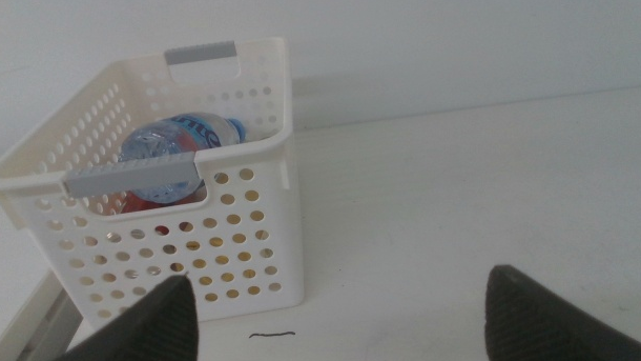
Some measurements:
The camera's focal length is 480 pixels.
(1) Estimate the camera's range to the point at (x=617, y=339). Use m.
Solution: 0.081 metres
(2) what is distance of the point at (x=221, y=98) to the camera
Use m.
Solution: 0.516 metres
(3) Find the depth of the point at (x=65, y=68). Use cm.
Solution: 58.4 centimetres
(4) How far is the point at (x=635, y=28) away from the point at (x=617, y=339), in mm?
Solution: 638 millimetres
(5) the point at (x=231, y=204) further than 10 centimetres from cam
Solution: yes
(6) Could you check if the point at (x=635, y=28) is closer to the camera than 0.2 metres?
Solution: no
